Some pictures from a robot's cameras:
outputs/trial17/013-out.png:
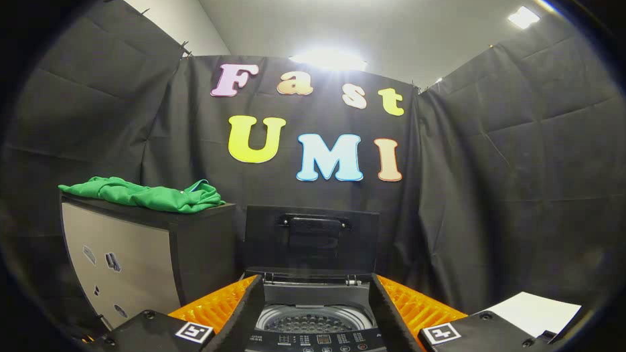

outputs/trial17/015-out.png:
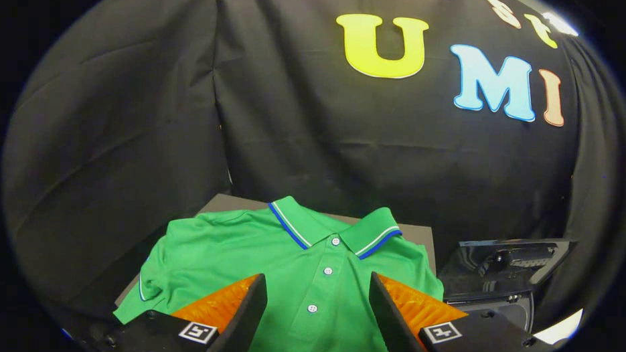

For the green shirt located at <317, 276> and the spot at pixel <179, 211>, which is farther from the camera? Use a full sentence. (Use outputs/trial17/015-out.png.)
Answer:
Of the green shirt located at <317, 276> and the spot at pixel <179, 211>, the more distant from the viewpoint is the spot at pixel <179, 211>.
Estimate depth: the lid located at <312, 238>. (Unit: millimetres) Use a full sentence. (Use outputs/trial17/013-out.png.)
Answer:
The lid located at <312, 238> has a depth from the camera of 549 mm.
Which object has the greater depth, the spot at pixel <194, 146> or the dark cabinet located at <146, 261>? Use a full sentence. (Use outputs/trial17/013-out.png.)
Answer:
Of the spot at pixel <194, 146> and the dark cabinet located at <146, 261>, the camera is farther from the spot at pixel <194, 146>.
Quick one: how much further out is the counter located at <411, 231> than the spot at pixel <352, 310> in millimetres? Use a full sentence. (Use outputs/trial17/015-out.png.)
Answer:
Relative to the spot at pixel <352, 310>, the counter located at <411, 231> is further back by 122 mm.
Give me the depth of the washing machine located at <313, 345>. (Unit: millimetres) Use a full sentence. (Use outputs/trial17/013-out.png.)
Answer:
By my estimate, the washing machine located at <313, 345> is 261 mm from the camera.
